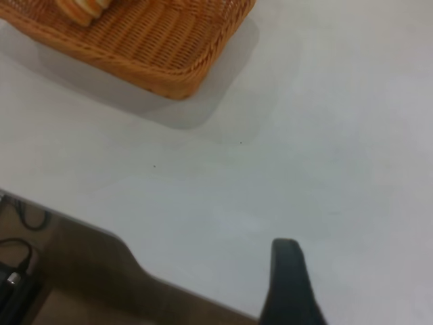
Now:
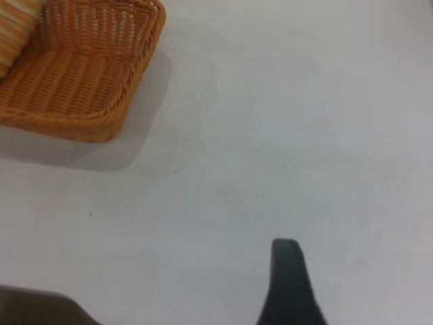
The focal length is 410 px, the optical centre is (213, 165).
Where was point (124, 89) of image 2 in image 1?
[210, 50]
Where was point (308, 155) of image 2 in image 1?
[382, 154]
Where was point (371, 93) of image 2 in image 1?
out of view
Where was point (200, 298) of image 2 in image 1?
[242, 269]
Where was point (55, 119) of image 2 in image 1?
[140, 68]
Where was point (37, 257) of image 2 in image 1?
[99, 195]
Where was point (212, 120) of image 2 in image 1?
[289, 98]
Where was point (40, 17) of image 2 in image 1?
out of view
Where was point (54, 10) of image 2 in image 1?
out of view
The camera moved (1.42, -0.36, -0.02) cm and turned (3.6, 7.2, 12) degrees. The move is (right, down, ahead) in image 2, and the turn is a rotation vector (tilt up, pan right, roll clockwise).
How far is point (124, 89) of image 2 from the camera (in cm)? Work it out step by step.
In image 1: (210, 50)
Lens distortion: small
With the camera's turn undone = (210, 50) rotated by (-3.6, -7.2, -12) degrees = (138, 84)
Shift in x = 138 - 124 = 14 px
Pixels from centre = 138 - 213 = -75 px
Depth = (focal length * move right - pixels from centre * move ahead) / shift = (410 * 1.42 - (-75) * (-0.02)) / 14 = (582.2 - 1.5) / 14 = 580.7 / 14 = 41.5 cm
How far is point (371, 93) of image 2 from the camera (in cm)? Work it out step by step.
In image 1: out of view, so can't triangulate
Depth by eye: about 54.7 cm
